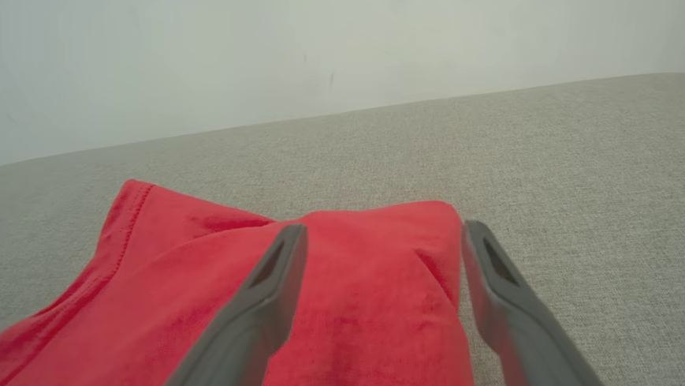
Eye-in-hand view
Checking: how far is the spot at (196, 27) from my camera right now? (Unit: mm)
620mm
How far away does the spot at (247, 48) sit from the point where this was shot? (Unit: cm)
62.4cm
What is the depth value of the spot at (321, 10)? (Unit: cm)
57.6cm
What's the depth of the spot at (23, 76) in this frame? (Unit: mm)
715mm
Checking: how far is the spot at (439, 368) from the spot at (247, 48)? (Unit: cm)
58.6cm
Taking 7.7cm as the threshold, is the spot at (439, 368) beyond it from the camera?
Yes
